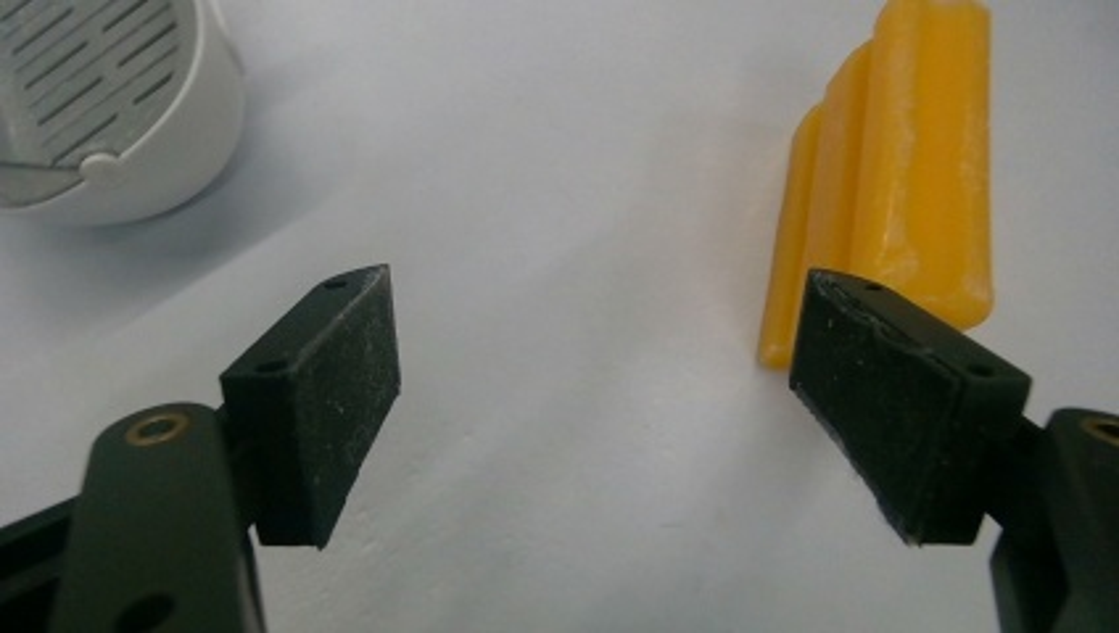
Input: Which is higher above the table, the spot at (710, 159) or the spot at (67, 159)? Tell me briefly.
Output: Of the spot at (710, 159) and the spot at (67, 159), the spot at (67, 159) is higher.
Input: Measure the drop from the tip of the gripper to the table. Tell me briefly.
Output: The fingertips are 8.4 cm off the table.
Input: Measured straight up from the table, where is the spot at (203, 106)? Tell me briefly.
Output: Measured up from the table, the spot at (203, 106) is at 4.1 cm.
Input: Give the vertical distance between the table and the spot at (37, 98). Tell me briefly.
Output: Measured up from the table, the spot at (37, 98) is at 3.0 cm.
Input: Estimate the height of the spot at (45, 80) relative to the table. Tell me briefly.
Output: The spot at (45, 80) is 3.1 cm above the table.
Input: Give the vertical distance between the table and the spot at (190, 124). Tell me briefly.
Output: The spot at (190, 124) is 3.9 cm above the table.
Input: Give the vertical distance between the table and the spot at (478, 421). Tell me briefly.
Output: The spot at (478, 421) is 0.0 cm above the table.
